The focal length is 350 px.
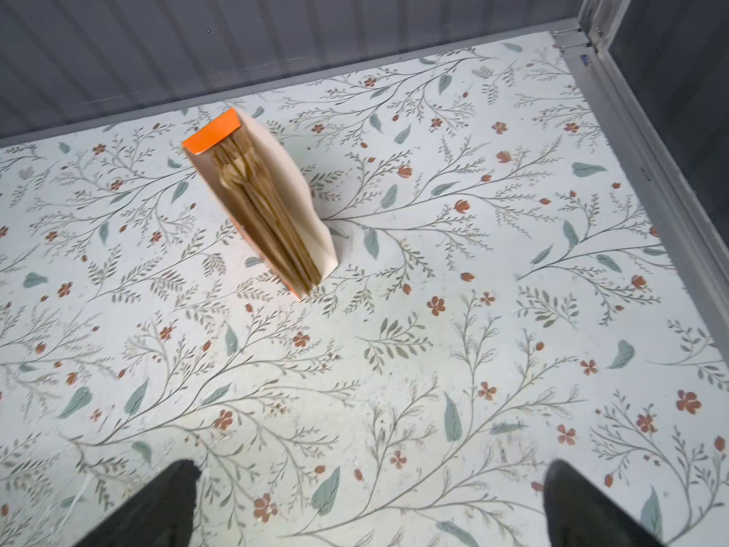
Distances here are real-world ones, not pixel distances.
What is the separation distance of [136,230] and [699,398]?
552 millimetres

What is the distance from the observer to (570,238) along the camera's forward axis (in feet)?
1.062

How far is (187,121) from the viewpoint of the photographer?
47.4 centimetres

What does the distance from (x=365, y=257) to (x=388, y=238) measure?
30 mm

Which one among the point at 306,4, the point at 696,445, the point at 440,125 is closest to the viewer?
the point at 696,445

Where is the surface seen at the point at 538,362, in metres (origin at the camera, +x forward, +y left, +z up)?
(0.284, -0.143, -0.069)

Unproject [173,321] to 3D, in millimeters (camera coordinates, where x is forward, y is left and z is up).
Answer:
(352, 190, -45)

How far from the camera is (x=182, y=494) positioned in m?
0.085

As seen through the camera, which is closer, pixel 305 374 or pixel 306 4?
pixel 305 374

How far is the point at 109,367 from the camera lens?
342mm

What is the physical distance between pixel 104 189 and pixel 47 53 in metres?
0.185

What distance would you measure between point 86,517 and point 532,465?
35.9 cm

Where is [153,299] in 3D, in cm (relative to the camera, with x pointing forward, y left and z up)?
(36.7, 21.8, -2.5)

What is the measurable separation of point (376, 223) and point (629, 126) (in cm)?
30.5

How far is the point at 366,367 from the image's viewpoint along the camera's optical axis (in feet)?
1.000

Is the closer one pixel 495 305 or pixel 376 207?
pixel 495 305

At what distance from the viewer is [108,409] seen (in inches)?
12.78

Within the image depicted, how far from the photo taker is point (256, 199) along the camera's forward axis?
29.2 centimetres

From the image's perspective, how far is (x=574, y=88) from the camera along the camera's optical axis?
15.59 inches

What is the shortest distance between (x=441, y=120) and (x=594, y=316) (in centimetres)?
25.6

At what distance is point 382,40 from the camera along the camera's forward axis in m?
0.482

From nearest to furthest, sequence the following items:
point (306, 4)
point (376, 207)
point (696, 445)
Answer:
point (696, 445) < point (376, 207) < point (306, 4)

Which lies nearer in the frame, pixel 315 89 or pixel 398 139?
pixel 398 139
